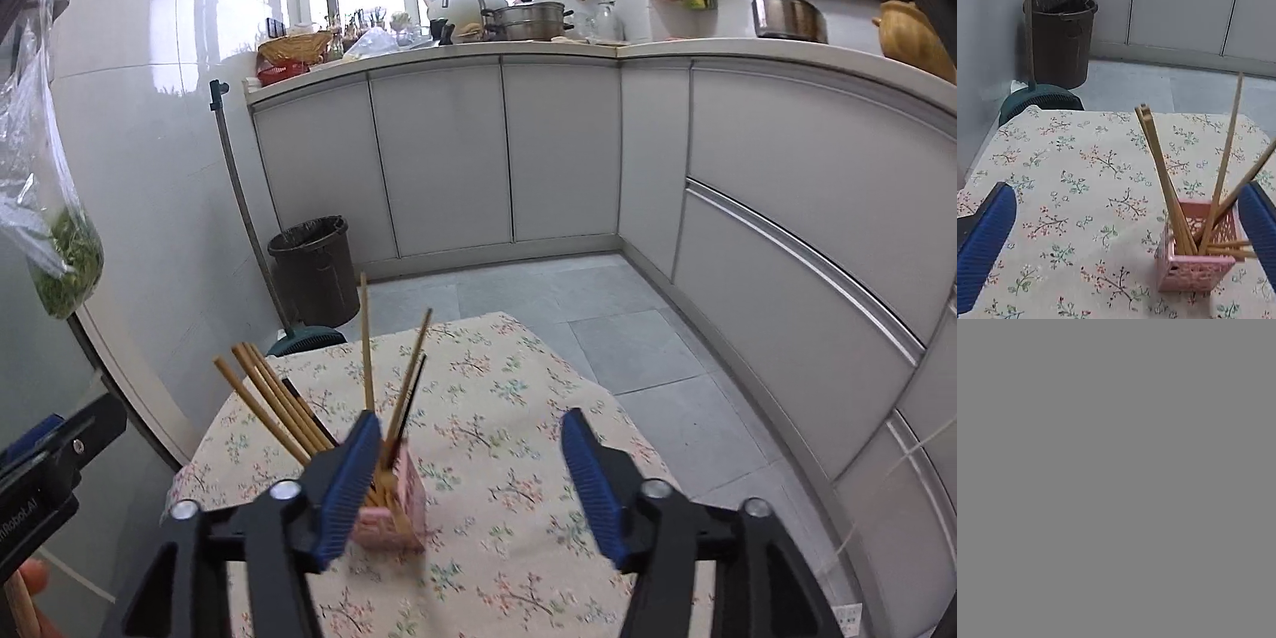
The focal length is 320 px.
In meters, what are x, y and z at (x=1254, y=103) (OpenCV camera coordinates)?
(0.546, -0.207, 1.154)

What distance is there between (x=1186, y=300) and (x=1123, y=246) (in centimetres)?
10.7

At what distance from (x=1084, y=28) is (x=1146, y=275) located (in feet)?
2.751

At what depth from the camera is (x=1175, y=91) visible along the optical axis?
1177mm

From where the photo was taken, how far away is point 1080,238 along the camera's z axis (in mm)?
408

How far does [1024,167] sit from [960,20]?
42.4cm

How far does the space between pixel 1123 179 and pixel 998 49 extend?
0.684m

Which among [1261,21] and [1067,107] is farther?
[1261,21]

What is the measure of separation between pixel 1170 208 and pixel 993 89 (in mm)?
797

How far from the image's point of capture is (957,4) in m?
0.591

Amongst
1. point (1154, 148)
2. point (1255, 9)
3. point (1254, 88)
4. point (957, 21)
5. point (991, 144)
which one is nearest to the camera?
point (1154, 148)

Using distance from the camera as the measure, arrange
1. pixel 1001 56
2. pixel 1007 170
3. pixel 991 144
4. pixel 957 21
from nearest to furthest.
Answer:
pixel 1007 170 < pixel 991 144 < pixel 957 21 < pixel 1001 56

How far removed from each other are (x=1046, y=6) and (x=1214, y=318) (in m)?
1.110

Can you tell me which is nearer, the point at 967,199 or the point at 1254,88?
the point at 967,199

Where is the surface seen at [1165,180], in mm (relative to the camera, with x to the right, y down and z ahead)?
(45, 20, 292)

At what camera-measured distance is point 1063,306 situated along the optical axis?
33.9 centimetres

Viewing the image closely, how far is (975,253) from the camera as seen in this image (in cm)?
8.1

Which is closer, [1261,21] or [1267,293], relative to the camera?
[1267,293]

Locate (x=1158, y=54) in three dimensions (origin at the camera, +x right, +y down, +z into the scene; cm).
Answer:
(17.5, -43.6, 126.2)

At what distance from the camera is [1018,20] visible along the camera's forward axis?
102.0 cm

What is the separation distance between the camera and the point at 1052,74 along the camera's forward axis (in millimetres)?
1063

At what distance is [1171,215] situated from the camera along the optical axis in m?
0.313

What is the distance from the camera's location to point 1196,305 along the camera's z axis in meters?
0.349
